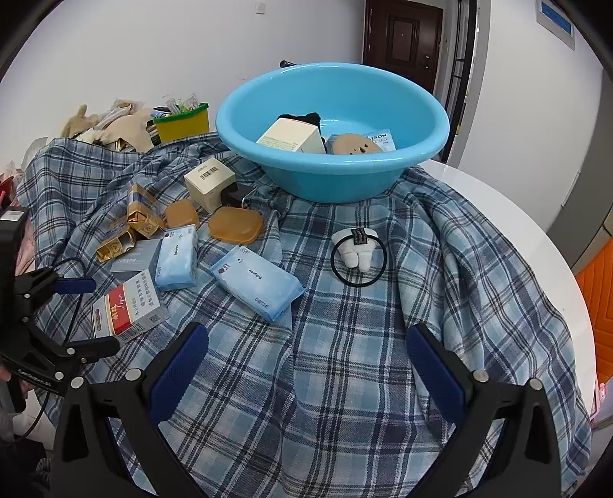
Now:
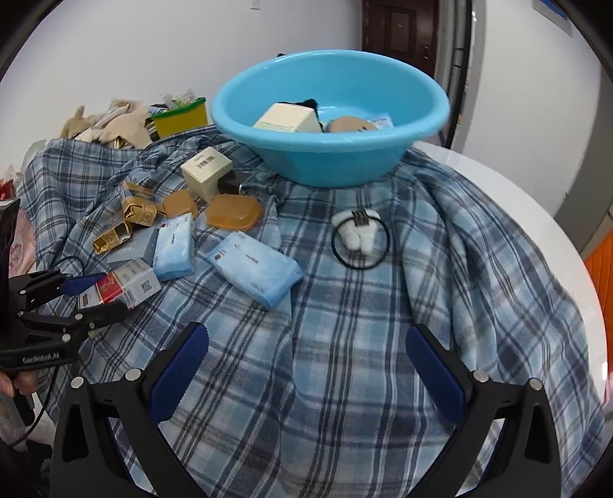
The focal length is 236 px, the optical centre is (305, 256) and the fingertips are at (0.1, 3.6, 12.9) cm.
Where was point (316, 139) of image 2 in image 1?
[320, 161]
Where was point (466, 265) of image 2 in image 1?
[458, 284]
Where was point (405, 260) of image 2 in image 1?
[400, 278]
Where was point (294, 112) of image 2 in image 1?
[298, 129]
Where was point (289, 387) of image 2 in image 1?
[291, 397]
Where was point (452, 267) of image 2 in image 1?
[445, 286]
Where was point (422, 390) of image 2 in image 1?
[413, 400]
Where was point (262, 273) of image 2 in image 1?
[265, 289]
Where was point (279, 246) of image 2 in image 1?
[280, 261]
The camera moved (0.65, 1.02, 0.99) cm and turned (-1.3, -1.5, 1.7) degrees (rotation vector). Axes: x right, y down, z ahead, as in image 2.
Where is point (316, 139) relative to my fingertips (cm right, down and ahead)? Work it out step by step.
Same point in image 1: (320, 161)
Lens distortion: too large to triangulate
Depth ≈ 17.5 cm
Right of the camera ≈ 0.9 cm
Down from the camera ≈ -9.6 cm
From the fingertips = (right, down, depth) - fingertips = (0.9, -9.6, 17.5) - (0.1, 3.6, 12.9) = (0.8, -13.2, 4.6) cm
Would the fingertips close on that exact spot? no
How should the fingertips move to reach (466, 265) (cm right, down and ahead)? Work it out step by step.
Same point in image 1: (458, 284)
Lens distortion: too large to triangulate
Depth ≈ 17.6 cm
Right of the camera ≈ 14.4 cm
Down from the camera ≈ 0.8 cm
From the fingertips = (right, down, depth) - fingertips = (14.4, 0.8, 17.6) - (0.1, 3.6, 12.9) = (14.3, -2.8, 4.7) cm
Would the fingertips close on that exact spot? no
